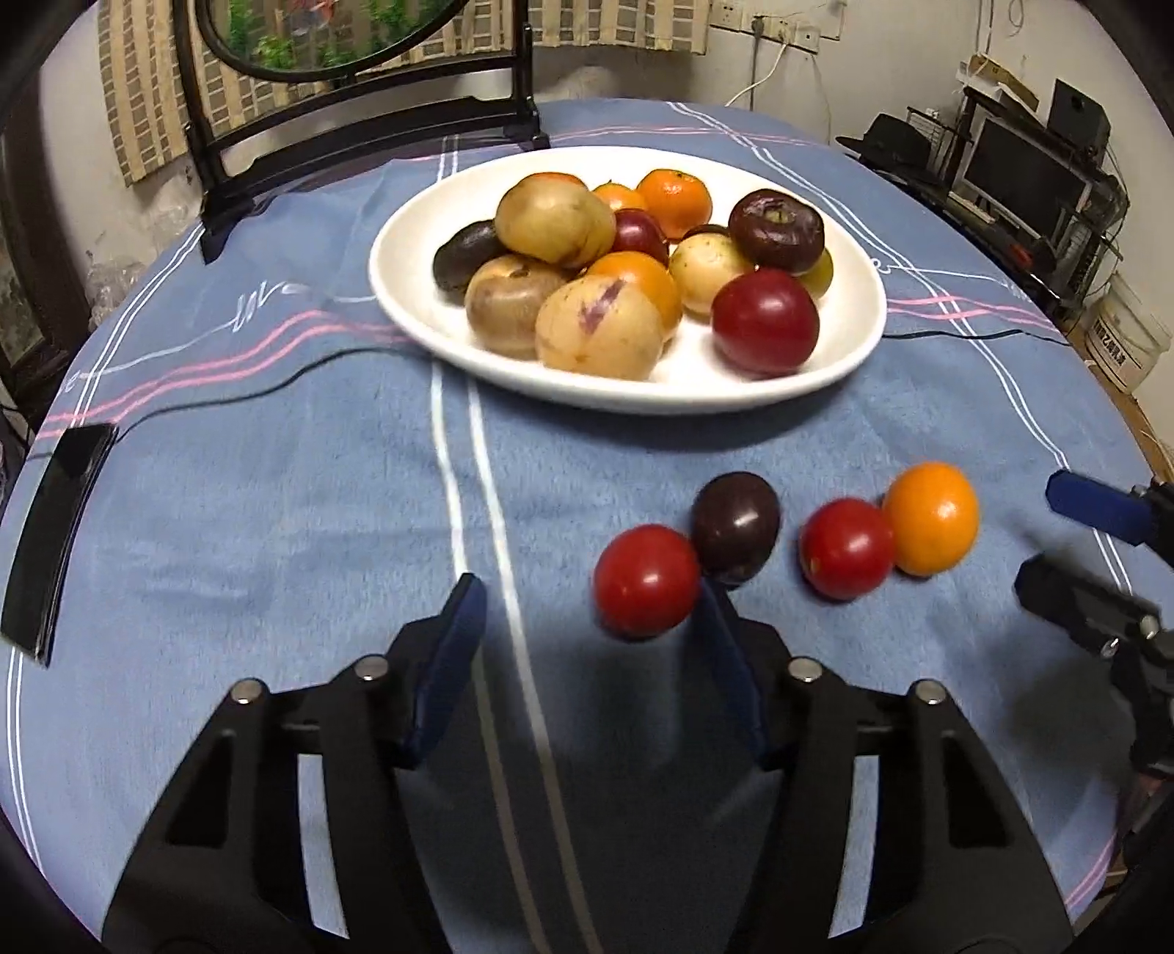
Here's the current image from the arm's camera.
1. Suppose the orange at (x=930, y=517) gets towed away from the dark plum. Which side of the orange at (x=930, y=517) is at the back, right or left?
Left.
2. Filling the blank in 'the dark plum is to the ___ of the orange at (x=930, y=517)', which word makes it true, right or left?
Left.
